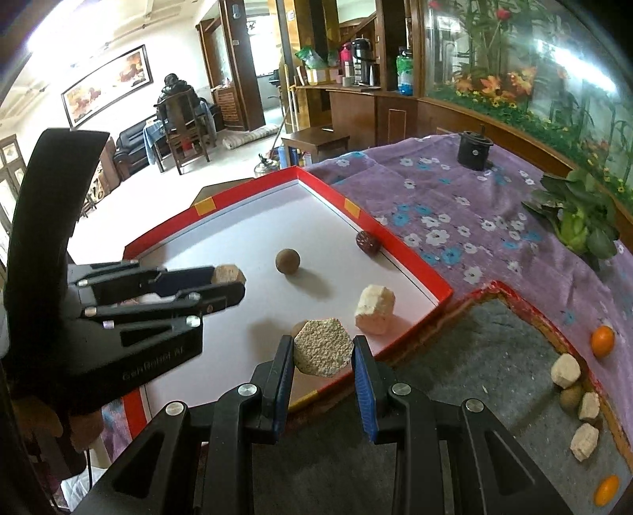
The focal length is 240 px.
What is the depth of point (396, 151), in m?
0.376
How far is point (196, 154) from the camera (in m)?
2.627
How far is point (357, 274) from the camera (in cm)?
21.3
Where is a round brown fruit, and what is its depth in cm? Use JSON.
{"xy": [287, 262], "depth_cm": 20.4}
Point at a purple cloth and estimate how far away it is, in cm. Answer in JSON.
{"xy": [467, 222], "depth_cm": 25.3}
